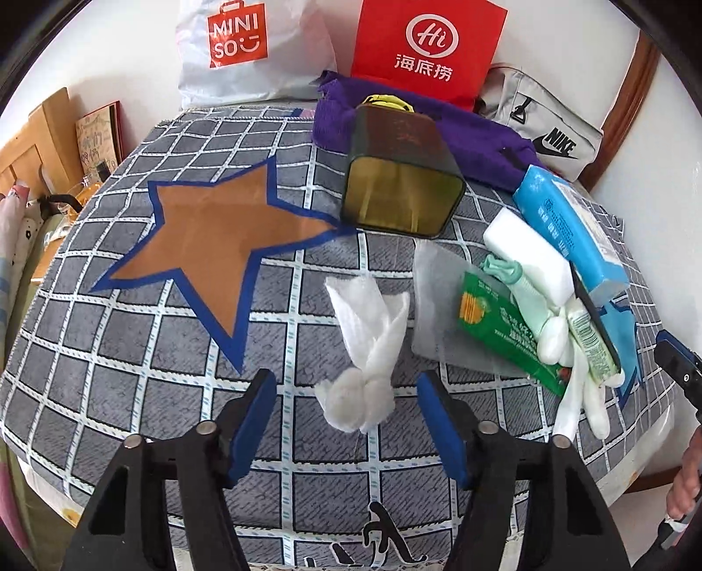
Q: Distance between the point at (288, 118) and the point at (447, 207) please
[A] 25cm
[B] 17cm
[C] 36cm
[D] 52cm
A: A
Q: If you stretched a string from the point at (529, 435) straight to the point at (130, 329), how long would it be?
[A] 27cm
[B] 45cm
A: A
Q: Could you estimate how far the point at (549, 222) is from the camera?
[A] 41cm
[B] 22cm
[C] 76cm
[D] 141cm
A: B
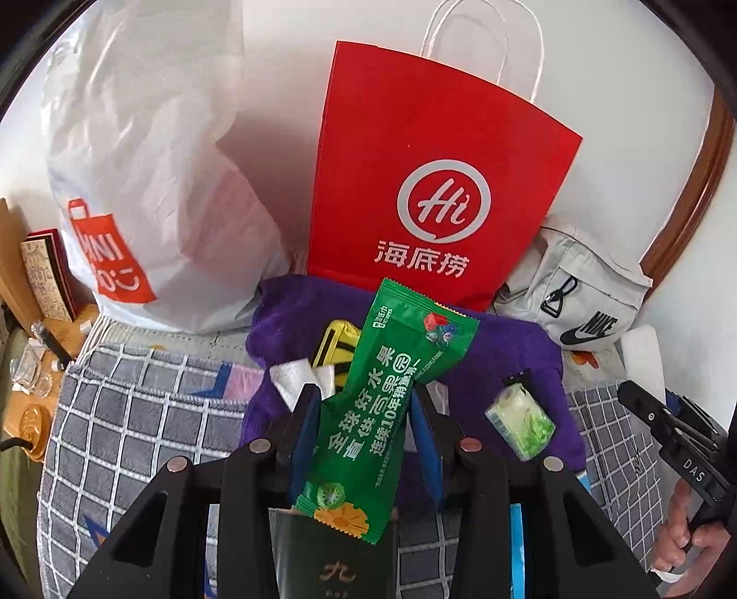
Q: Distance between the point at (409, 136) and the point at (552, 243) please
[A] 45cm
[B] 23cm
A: B
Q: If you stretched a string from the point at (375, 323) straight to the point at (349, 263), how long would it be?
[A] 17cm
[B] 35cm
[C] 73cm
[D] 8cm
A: A
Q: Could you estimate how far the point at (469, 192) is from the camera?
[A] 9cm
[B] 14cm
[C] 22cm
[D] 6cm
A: C
